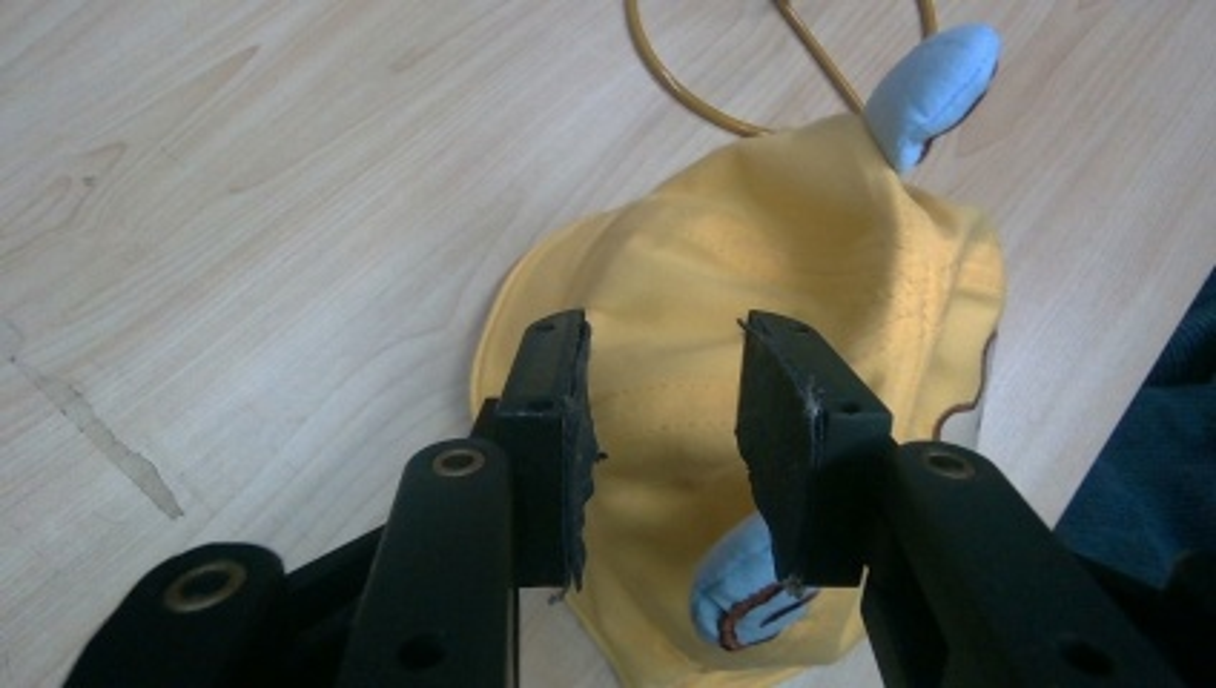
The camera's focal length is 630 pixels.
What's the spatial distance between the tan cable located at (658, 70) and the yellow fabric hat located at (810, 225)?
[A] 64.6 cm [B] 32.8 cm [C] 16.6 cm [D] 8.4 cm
C

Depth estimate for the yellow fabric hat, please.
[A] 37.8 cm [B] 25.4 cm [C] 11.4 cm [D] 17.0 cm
D

